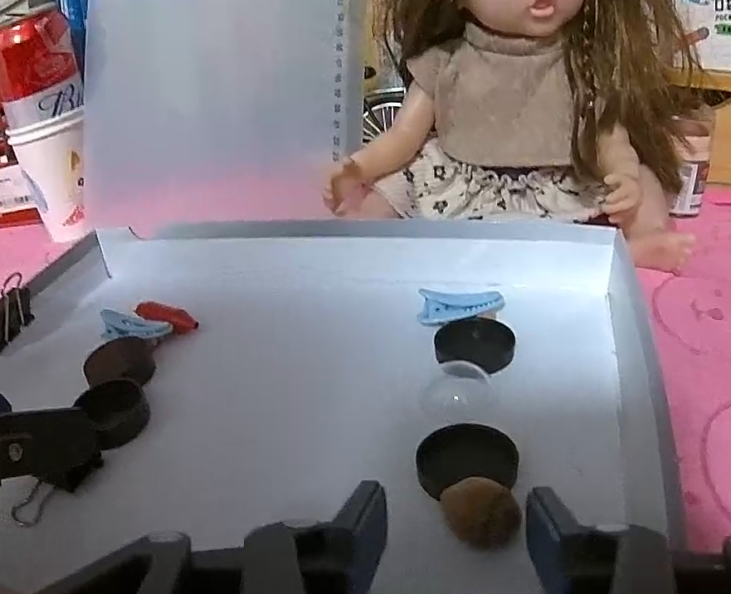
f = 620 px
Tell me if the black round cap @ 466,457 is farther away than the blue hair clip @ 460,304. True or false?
false
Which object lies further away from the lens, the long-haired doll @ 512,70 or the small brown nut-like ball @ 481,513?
the long-haired doll
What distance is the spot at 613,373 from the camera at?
around 23.0 cm
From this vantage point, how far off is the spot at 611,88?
around 31.2 cm
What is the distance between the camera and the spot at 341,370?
around 25.3 cm
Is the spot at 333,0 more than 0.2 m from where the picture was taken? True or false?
true
